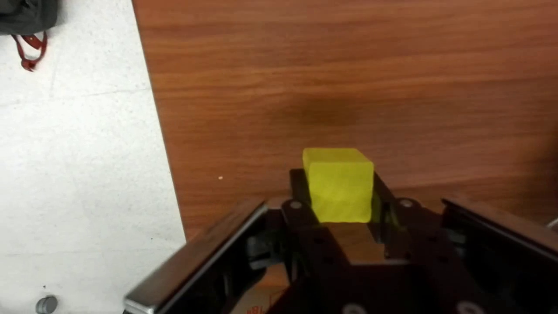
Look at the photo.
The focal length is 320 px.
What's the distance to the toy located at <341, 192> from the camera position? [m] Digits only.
0.143
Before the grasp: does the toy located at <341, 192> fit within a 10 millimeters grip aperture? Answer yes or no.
no
